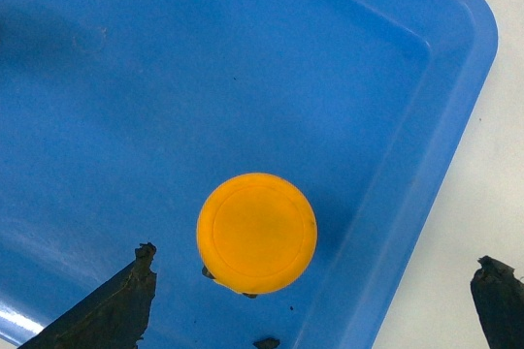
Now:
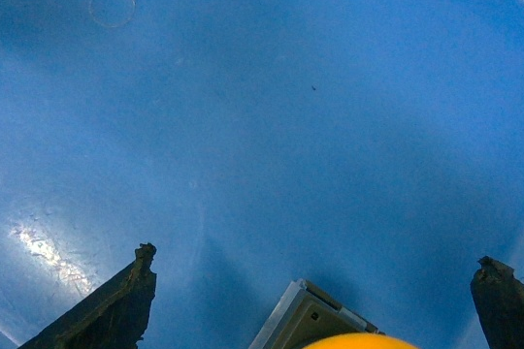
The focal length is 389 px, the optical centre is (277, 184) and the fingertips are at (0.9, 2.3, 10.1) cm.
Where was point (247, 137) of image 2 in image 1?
[193, 115]
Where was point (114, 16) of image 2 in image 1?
[92, 45]
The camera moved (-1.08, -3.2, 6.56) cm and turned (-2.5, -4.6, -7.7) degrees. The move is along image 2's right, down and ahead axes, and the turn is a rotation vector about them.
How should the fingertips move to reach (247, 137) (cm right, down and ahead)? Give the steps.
Match in image 1: (193, 115)
Lens distortion: small
Corrected for the turn = (193, 115) rotated by (2.5, 4.6, 7.7) degrees = (236, 90)
Disparity in y = 90 - 137 = -47 px
Pixels from centre = 90 - 184 = -94 px
Depth = (focal length × move down - pixels from centre × move ahead) / disparity = (389 × (-3.2) - (-94) × 6.56) / (-47) = (-1244.8 - (-616.64)) / (-47) = -628.16 / (-47) = 13.4 cm
Right of the camera = (x - centre x) × depth / focal length = (247 - 277) × 13.4 / 389 = -1.0 cm
Down from the camera = (y - centre y) × depth / focal length = (137 - 184) × 13.4 / 389 = -1.6 cm
Offset = (right, down, depth) - fingertips = (-1.0, -1.6, 13.4) - (0.9, 2.3, 10.1) = (-1.9, -3.9, 3.3) cm
Between the fingers? no
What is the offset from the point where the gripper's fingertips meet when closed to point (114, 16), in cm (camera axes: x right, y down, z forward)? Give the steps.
Match in image 1: (92, 45)
Lens distortion: small
Corrected for the turn = (92, 45) rotated by (2.5, 4.6, 7.7) degrees = (147, 9)
Disparity in x = 147 - 114 = 33 px
Pixels from centre = 147 - 277 = -130 px
Depth = (focal length × move right - pixels from centre × move ahead) / disparity = (389 × (-1.08) - (-130) × 6.56) / 33 = (-420.12 - (-852.8)) / 33 = 432.68 / 33 = 13.1 cm
Right of the camera = (x - centre x) × depth / focal length = (114 - 277) × 13.1 / 389 = -5.5 cm
Down from the camera = (y - centre y) × depth / focal length = (16 - 184) × 13.1 / 389 = -5.7 cm
Offset = (right, down, depth) - fingertips = (-5.5, -5.7, 13.1) - (0.9, 2.3, 10.1) = (-6.4, -8.0, 3.0) cm
Between the fingers? no
